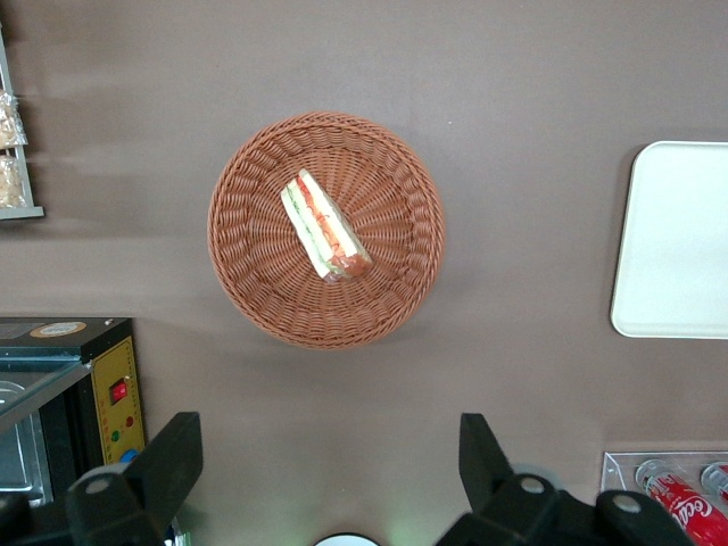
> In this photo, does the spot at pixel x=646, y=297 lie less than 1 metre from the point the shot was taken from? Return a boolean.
True
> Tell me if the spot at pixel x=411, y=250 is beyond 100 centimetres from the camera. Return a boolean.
False
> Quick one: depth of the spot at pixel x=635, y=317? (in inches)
About 24.2 inches.
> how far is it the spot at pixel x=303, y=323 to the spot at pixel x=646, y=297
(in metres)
About 0.476 metres.
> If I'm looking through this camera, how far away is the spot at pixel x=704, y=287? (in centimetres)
About 60.8 centimetres.
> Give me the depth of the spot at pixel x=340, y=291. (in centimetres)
About 60.4 centimetres.
